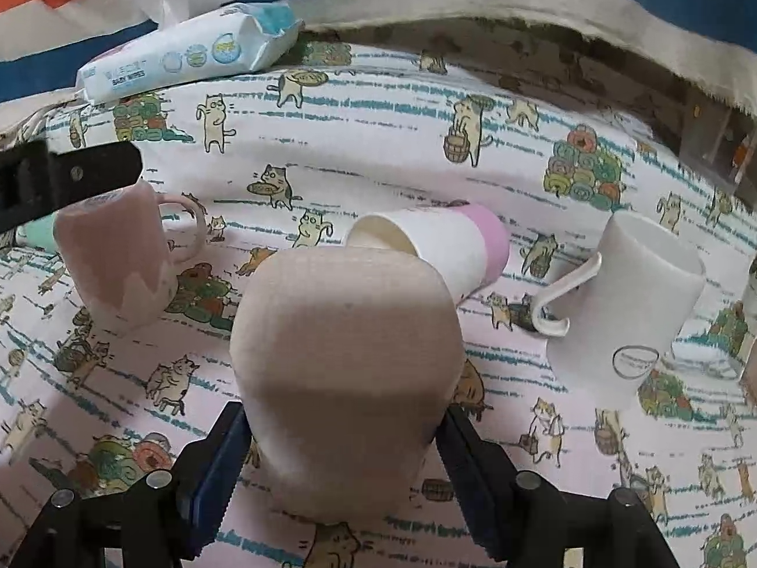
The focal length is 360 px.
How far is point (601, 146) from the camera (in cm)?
19.7
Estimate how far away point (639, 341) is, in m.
0.154
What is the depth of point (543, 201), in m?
0.235
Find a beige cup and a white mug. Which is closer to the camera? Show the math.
Beige cup: pixel (347, 366), depth: about 8.7 cm
White mug: pixel (629, 308), depth: about 15.1 cm
Depths: 8.7 < 15.1
Closer to the camera: beige cup
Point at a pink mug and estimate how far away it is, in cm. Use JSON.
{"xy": [117, 261], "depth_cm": 20.0}
